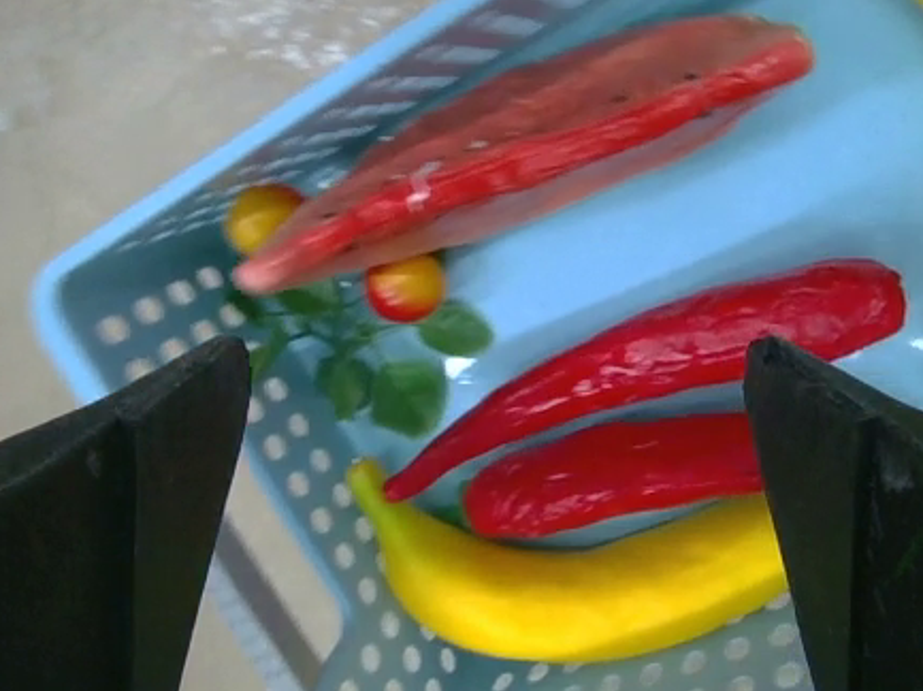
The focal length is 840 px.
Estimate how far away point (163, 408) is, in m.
0.112
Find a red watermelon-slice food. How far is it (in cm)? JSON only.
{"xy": [557, 129], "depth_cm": 20.9}
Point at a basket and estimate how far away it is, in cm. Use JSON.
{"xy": [864, 165], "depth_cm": 24.5}
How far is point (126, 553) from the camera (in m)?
0.101
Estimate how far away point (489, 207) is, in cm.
22.3
